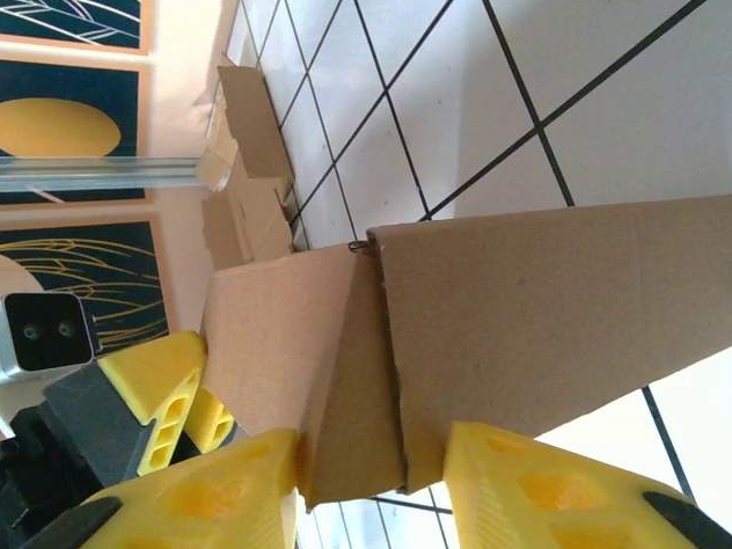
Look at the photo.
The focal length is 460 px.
point (175, 155) depth (from camera): 34 inches
point (429, 473) distance from viewpoint: 3 inches
dist point (175, 155) to point (726, 381): 35 inches
straight-line distance point (612, 29) to point (585, 388): 6 inches
d_depth(point (612, 29), point (585, 388)): 3 inches
range to point (726, 381): 7 inches
